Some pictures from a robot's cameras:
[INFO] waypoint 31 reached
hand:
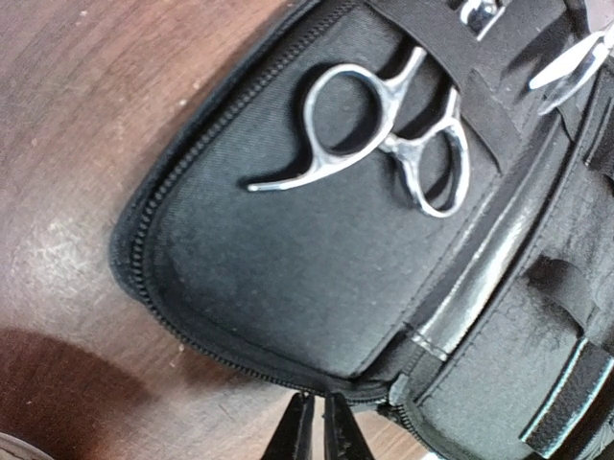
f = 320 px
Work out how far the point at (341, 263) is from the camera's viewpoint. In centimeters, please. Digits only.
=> 9.4
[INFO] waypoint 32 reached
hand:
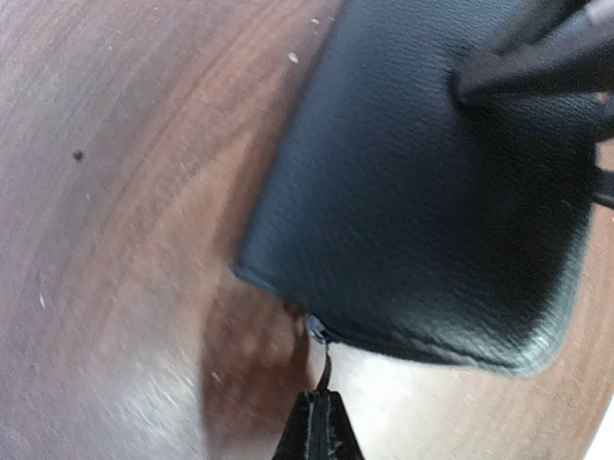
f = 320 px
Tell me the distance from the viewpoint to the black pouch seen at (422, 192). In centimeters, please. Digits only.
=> 9.4
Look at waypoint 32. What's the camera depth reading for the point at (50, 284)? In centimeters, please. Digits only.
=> 8.9
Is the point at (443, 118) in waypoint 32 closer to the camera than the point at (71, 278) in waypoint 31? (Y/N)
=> N.
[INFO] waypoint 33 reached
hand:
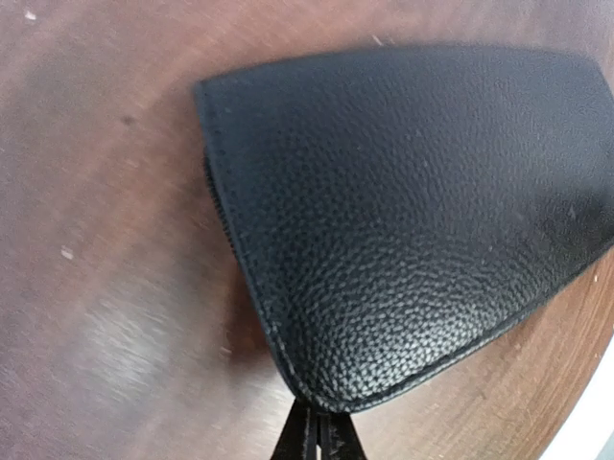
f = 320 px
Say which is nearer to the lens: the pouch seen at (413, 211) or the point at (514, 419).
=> pouch seen at (413, 211)
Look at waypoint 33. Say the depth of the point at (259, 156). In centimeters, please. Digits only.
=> 8.2
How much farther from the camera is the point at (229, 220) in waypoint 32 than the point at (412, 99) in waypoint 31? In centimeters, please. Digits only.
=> 2.1
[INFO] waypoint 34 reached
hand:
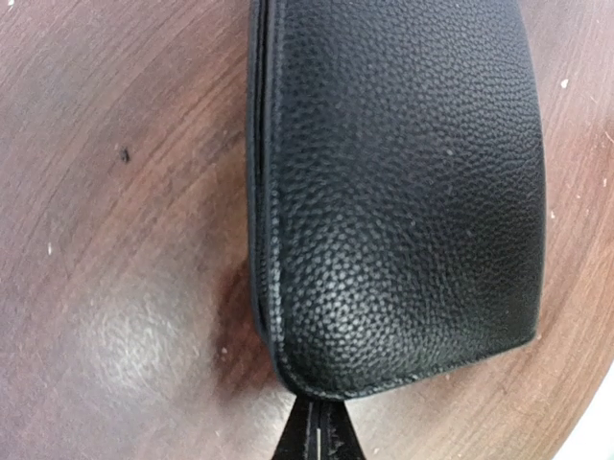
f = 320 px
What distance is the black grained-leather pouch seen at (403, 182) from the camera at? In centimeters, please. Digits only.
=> 8.3
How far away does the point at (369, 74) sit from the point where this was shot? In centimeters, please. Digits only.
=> 7.9
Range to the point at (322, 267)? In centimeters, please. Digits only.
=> 7.9
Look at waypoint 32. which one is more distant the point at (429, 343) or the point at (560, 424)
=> point at (560, 424)
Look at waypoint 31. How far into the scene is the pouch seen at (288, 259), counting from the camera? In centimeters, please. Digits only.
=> 8.8
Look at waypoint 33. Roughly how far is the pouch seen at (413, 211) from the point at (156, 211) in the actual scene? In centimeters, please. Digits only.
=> 8.5
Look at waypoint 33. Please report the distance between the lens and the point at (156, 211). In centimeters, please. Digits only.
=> 10.4
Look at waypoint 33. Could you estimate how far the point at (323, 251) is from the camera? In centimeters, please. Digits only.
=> 8.0
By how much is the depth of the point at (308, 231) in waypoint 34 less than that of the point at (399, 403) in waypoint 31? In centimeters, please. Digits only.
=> 2.9
